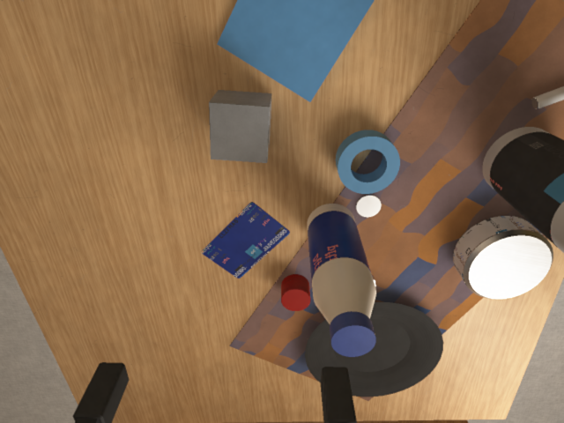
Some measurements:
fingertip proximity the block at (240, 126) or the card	the block
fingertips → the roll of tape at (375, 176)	260 millimeters
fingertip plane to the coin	246 millimeters
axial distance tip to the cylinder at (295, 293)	222 millimeters
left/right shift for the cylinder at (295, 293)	right: 32 millimeters
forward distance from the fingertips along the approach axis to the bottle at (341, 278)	135 millimeters
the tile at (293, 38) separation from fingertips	262 millimeters
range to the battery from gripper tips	339 millimeters
